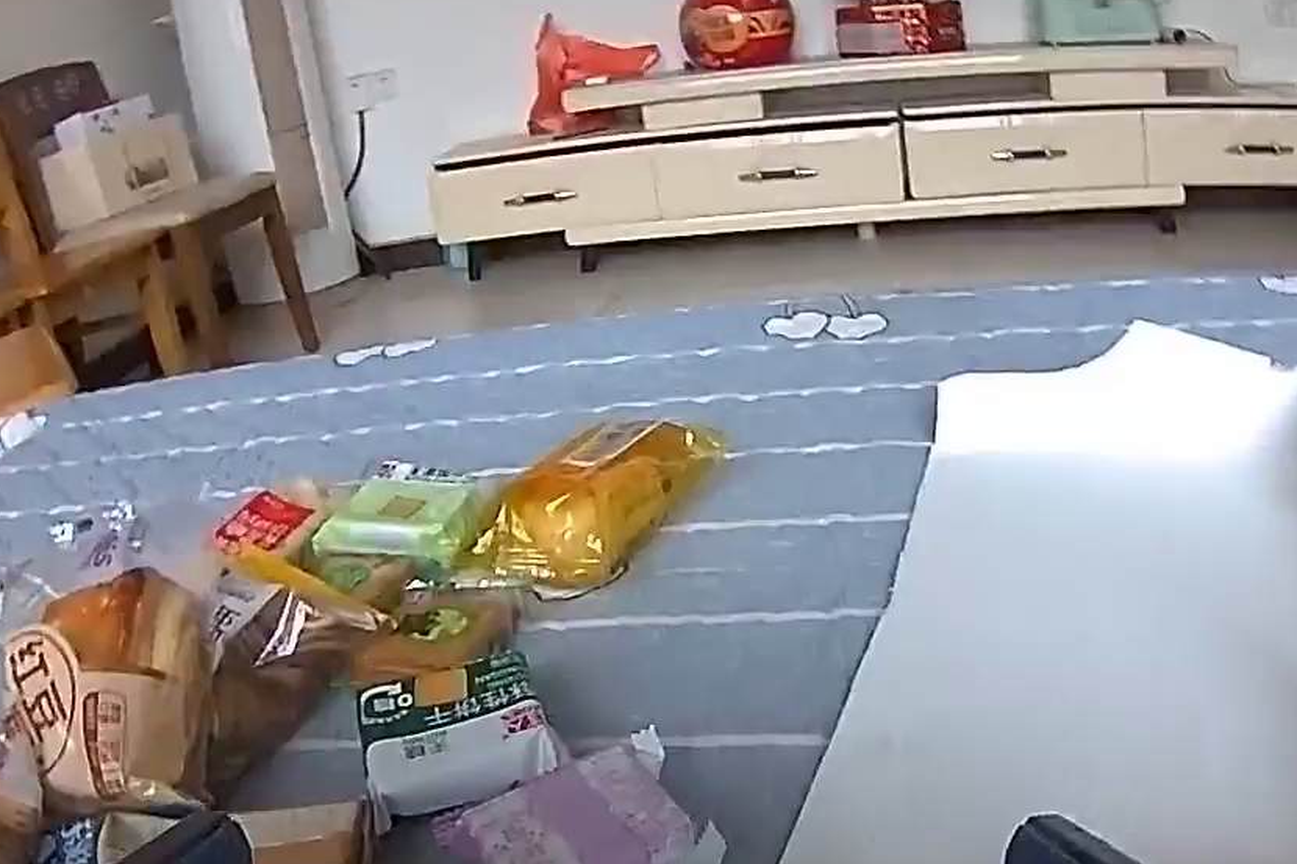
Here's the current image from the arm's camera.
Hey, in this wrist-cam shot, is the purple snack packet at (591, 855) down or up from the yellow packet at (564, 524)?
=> down
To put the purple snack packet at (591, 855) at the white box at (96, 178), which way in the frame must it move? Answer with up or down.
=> up
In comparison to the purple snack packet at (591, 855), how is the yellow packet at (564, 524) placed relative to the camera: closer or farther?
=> farther
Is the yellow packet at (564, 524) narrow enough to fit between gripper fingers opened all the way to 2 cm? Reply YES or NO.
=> NO
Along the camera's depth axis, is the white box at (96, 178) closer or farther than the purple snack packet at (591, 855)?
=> farther
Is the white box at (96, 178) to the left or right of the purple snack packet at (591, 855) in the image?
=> left
